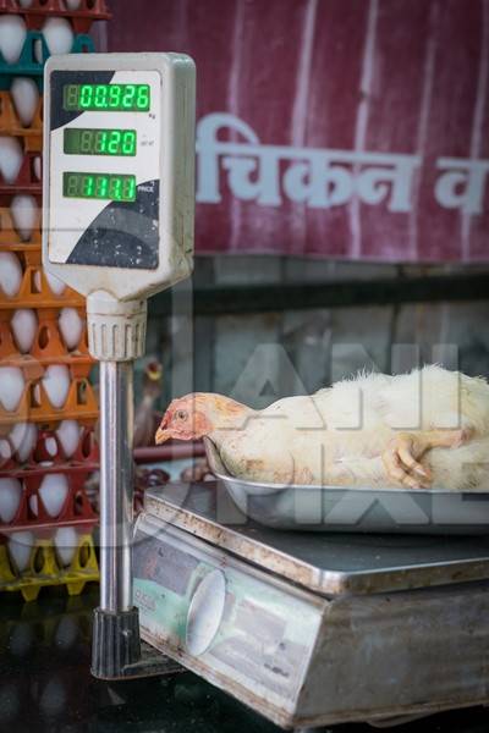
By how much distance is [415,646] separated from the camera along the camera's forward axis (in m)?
2.39

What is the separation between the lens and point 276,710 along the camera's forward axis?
232cm

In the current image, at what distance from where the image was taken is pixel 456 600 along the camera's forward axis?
7.98 feet

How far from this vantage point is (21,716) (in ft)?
8.70

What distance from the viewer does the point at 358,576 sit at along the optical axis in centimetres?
232

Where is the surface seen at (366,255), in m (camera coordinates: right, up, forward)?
(0.51, 0.47, 5.38)

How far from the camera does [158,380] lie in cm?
470

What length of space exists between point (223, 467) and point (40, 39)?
1.39 metres

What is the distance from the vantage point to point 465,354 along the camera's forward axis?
5.99m

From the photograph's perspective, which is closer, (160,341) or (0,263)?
(0,263)

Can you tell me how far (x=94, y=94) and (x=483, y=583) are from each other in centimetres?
124

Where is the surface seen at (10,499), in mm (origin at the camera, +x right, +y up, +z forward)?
(-633, -359, 3443)

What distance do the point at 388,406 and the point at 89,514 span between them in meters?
1.19

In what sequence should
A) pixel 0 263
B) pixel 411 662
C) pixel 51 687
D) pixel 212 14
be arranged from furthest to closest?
pixel 212 14 > pixel 0 263 > pixel 51 687 > pixel 411 662

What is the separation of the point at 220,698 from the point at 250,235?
2.67 m

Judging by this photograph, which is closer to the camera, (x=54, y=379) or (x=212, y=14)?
(x=54, y=379)

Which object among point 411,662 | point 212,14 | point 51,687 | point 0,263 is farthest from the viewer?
point 212,14

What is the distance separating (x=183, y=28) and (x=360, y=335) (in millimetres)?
1661

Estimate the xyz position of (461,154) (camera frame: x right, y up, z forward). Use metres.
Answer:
(0.94, 0.92, 5.52)

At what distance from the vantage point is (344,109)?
5.22 meters

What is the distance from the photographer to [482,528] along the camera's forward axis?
99.9 inches

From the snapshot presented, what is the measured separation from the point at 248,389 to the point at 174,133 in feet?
9.81

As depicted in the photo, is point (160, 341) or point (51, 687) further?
point (160, 341)
